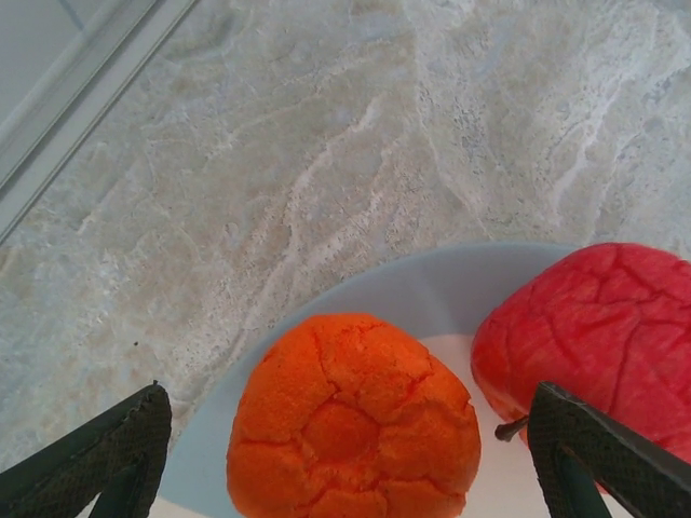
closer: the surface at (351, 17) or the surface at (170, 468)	the surface at (170, 468)
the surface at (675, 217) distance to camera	162 mm
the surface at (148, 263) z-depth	149 mm
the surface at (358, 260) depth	152 mm
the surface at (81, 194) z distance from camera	152 mm
